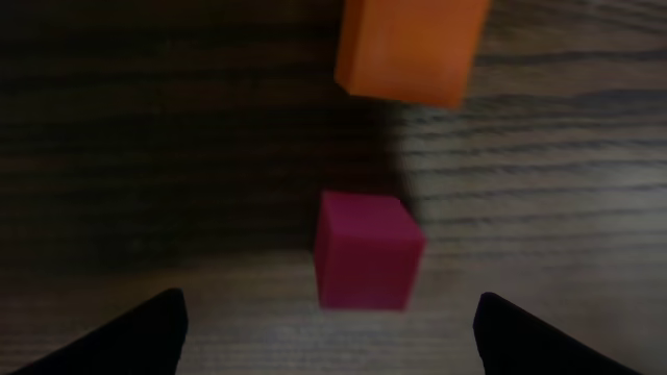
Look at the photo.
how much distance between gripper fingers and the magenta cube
Roughly 2.4 cm

